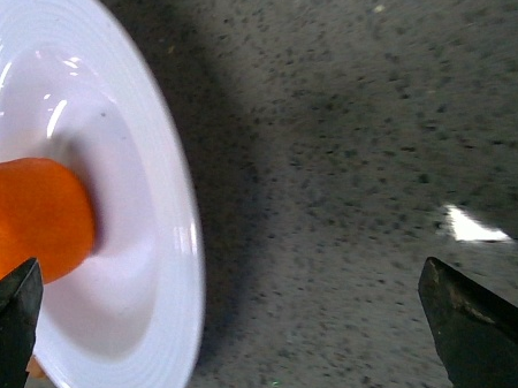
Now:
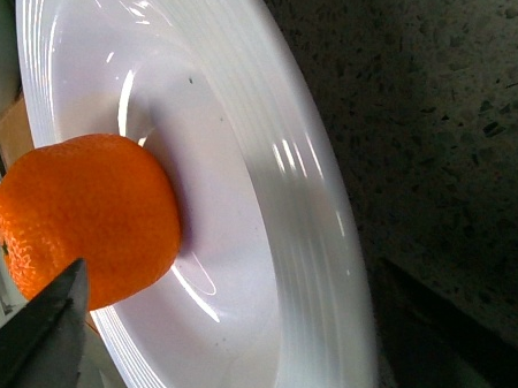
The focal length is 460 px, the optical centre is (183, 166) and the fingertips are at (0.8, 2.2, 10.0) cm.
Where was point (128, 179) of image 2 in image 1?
[56, 185]
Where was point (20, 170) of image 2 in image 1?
out of view
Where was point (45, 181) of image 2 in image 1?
out of view
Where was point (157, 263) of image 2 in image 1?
[76, 247]
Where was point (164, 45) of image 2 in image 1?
[86, 89]
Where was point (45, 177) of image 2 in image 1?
out of view
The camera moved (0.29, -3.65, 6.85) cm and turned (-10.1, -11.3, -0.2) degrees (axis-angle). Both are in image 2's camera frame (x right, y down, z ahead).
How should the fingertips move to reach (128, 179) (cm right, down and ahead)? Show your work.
Match in image 1: (56, 185)
Lens distortion: small
Without the rotation = (56, 185) rotated by (10.1, 11.3, 0.2) degrees = (149, 104)
Parallax in y = 104 − 179 = -75 px
Pixels from centre = 104 − 166 = -62 px
Depth = (focal length × move down − pixels from centre × move ahead) ÷ parallax = (460 × (-3.65) − (-62) × 6.85) ÷ (-75) = (-1679 − (-424.7)) ÷ (-75) = -1254.3 ÷ (-75) = 16.7 cm
Right of the camera = (x − centre x) × depth ÷ focal length = (128 − 183) × 16.7 ÷ 460 = -2.0 cm
Down from the camera = (y − centre y) × depth ÷ focal length = (179 − 166) × 16.7 ÷ 460 = 0.5 cm
Offset = (right, down, depth) − fingertips = (-2.0, 0.5, 16.7) − (0.8, 2.2, 10.0) = (-2.8, -1.7, 6.7) cm
Between the fingers? no
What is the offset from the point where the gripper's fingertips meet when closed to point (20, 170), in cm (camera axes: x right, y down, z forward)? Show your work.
Match in image 1: out of view, so can't triangulate
Depth by eye ≈ 16.8 cm
Right of the camera = (x − centre x) × depth ÷ focal length = (20 − 183) × 16.8 ÷ 460 = -6.0 cm
Down from the camera = (y − centre y) × depth ÷ focal length = (170 − 166) × 16.8 ÷ 460 = 0.1 cm
Offset = (right, down, depth) − fingertips = (-6.0, 0.1, 16.8) − (0.8, 2.2, 10.0) = (-6.8, -2.1, 6.8) cm
Between the fingers? no
